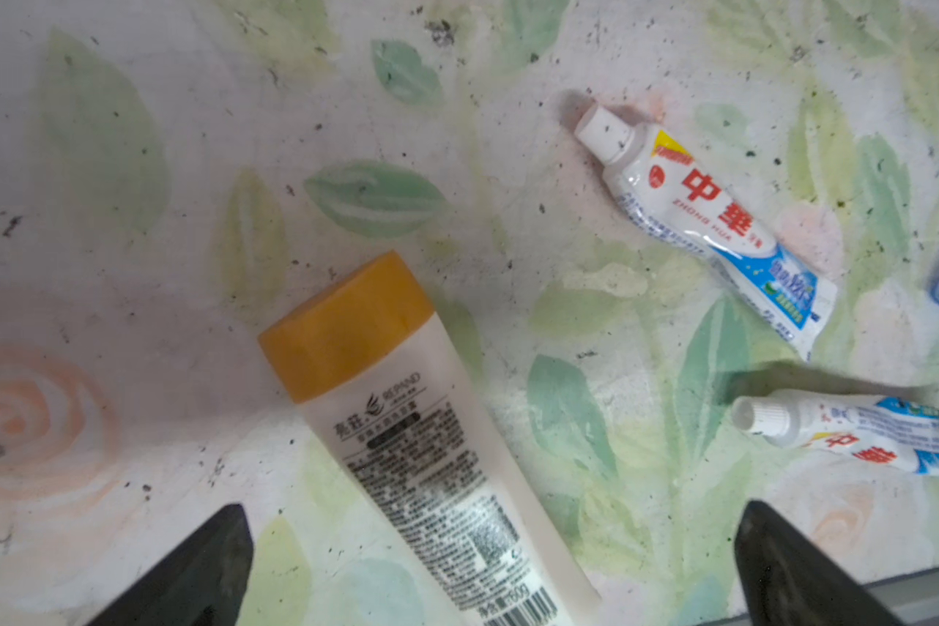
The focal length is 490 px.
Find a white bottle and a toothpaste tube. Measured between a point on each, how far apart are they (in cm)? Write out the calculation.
White bottle: at (365, 362), depth ≈ 12.0 cm
Toothpaste tube: at (669, 194), depth ≈ 14.2 cm
Difference in the image plane ≈ 9.1 cm
Depth difference = 14.2 - 12.0 = 2.2 cm
Total distance = √(difference in the image plane² + depth difference²) = √(9.1² + 2.2²) = 9.4 cm
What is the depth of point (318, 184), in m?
0.131
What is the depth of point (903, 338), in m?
0.186
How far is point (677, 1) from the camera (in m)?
0.147
